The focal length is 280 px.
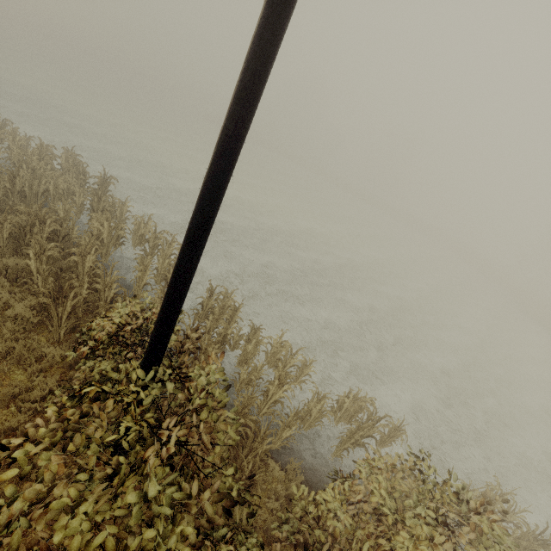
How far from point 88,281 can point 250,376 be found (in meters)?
5.99

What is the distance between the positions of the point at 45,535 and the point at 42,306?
6499mm

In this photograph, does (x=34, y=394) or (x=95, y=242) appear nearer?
(x=34, y=394)

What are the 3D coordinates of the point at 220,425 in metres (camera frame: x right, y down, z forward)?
(-0.89, 2.46, 4.50)

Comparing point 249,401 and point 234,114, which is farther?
point 249,401

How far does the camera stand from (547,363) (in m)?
23.3

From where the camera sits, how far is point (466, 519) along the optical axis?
4793mm

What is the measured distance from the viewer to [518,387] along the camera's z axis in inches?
677

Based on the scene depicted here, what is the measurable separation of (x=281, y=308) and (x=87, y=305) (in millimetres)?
7790

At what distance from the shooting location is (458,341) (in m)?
19.2

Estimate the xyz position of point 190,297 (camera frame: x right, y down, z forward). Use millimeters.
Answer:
(-3470, 898, 11273)

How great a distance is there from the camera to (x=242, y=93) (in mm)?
2398

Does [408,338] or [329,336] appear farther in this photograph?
[408,338]

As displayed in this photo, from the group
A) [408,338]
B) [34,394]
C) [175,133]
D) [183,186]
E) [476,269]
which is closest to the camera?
[34,394]

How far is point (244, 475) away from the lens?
519cm

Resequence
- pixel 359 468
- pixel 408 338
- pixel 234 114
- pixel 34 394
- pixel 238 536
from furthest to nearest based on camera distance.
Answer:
pixel 408 338
pixel 34 394
pixel 359 468
pixel 238 536
pixel 234 114

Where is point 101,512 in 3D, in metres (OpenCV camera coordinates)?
(-1.93, 2.63, 3.05)

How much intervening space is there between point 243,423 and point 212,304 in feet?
13.5

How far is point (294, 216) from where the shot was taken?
28047 mm

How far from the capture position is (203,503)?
3.19 metres

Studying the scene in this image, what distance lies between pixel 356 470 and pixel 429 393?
9221 millimetres

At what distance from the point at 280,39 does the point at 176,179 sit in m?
22.3
